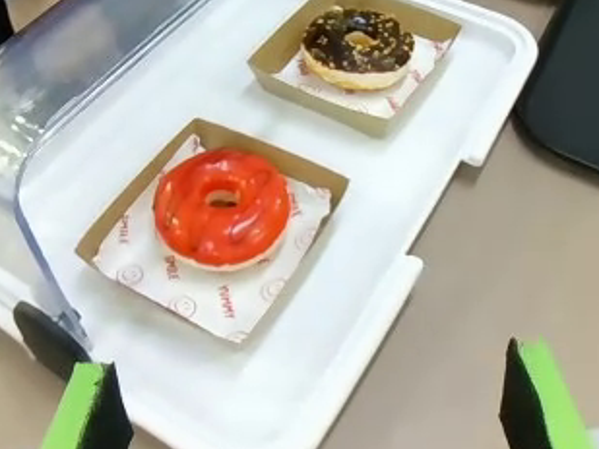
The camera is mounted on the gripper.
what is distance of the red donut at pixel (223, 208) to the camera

46.5 cm.

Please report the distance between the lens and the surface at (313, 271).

46.9 cm.

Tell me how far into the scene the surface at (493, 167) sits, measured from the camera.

52.9 cm.

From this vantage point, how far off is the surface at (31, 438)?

40.0 cm.

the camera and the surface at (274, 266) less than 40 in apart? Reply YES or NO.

YES.

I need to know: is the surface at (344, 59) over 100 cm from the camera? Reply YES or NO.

NO.

